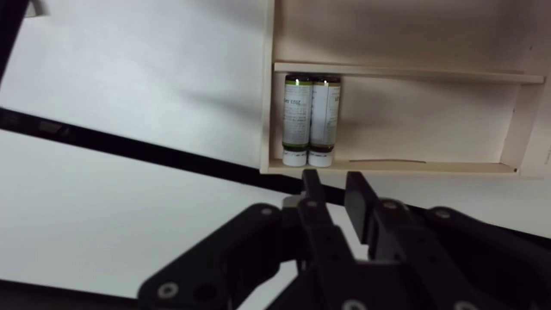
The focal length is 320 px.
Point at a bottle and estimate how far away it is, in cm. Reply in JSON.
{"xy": [326, 93], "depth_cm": 27.5}
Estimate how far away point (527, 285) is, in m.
0.094
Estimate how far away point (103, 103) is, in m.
0.264
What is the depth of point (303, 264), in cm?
10.9
